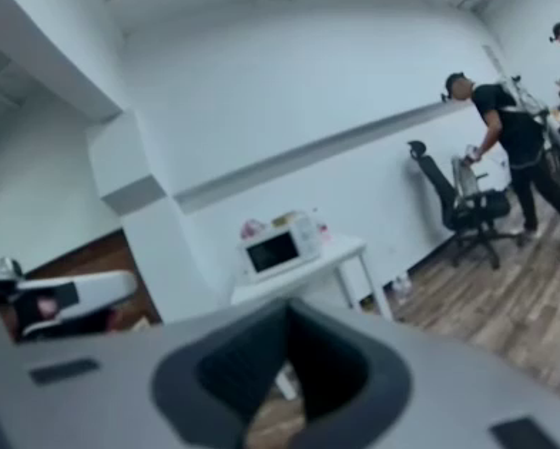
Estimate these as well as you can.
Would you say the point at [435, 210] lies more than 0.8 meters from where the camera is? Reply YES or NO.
YES

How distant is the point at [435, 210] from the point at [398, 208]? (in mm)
About 507 millimeters apart.

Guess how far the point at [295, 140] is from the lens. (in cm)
Somewhere near 154.9 centimeters.

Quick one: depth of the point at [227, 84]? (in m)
Somewhere near 1.454 meters.

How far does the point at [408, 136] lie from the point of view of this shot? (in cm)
188.9 centimeters, roughly.

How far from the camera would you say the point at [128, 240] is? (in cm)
It's 135.6 centimeters away.

